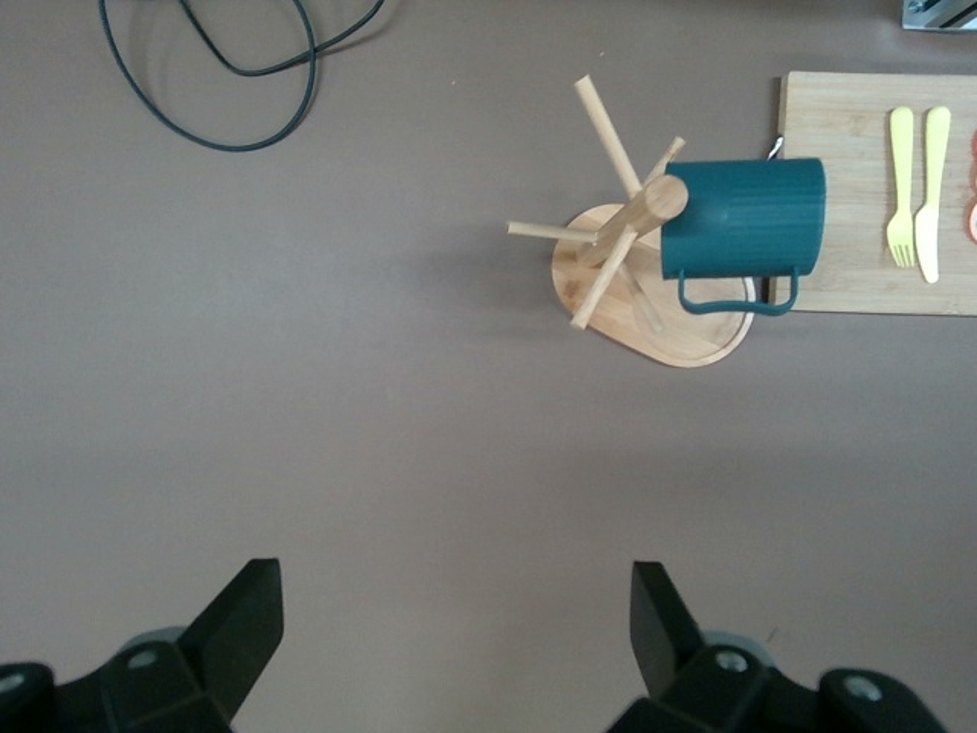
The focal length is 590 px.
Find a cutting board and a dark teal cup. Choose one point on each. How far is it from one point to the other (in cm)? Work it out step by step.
Cutting board: pixel (832, 113), depth ≈ 59.5 cm
Dark teal cup: pixel (751, 222), depth ≈ 37.3 cm
Gap across the image ≈ 24.6 cm
Depth gap = 59.5 − 37.3 = 22.2 cm
Total distance = √(gap across the image² + depth gap²) = √(24.6² + 22.2²) = 33.1 cm
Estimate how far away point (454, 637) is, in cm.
65.3
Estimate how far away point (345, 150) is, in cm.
61.5
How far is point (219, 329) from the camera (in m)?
0.629
